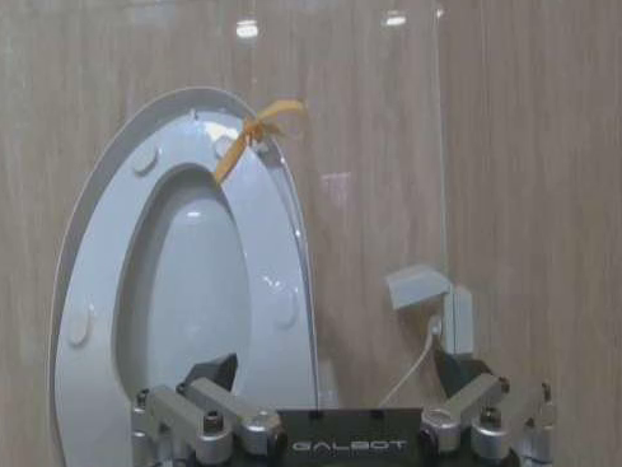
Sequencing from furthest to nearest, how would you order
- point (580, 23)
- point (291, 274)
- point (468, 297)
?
1. point (468, 297)
2. point (291, 274)
3. point (580, 23)

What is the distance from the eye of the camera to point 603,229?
426 millimetres

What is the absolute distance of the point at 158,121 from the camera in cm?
70.3

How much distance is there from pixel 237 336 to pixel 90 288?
222mm

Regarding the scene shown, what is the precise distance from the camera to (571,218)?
1.571ft

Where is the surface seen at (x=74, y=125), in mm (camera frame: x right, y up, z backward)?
(-546, 187, -963)

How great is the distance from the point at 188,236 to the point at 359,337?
1.526ft

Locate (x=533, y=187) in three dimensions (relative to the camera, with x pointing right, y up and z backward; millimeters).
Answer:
(307, 48, -560)

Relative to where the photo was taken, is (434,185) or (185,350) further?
(434,185)

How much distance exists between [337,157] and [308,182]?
0.268 feet

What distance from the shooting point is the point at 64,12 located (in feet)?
3.12

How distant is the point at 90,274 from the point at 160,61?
472 millimetres

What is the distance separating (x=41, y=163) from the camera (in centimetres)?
96.9

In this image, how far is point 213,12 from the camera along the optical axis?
0.95 meters

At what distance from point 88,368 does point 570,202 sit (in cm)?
66.3

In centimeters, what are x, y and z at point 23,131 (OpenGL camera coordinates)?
(-66.5, 17.6, -96.7)

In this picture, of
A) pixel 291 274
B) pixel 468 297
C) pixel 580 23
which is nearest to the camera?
pixel 580 23

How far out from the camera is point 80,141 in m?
0.96

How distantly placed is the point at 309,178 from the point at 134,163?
1.355ft

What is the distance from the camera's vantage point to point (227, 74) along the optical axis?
95.5 centimetres

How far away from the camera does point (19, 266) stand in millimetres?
976

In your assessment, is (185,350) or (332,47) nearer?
(185,350)

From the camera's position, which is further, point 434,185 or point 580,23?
point 434,185
